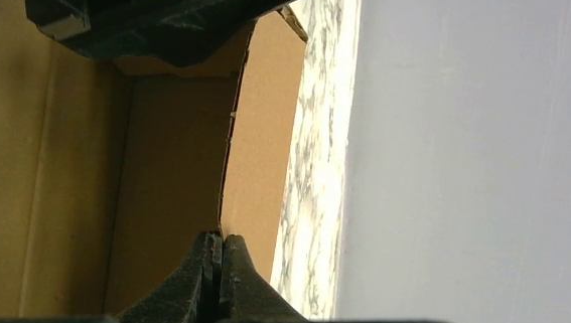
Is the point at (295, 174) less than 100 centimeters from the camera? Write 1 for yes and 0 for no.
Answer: 1
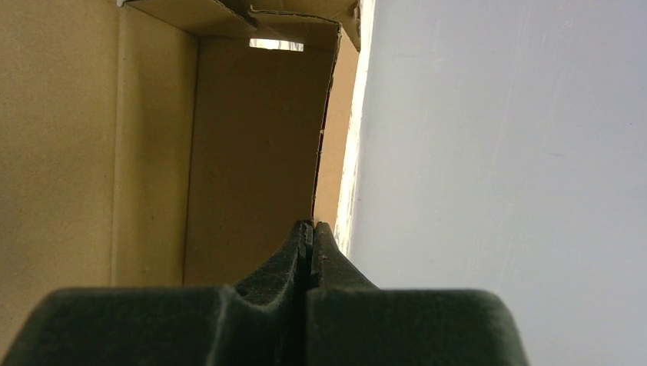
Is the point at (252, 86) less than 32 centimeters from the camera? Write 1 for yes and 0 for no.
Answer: 1
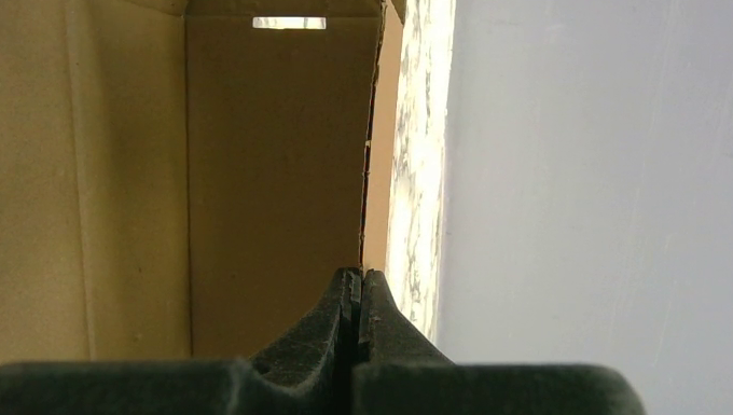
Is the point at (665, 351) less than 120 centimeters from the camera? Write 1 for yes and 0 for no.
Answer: 1
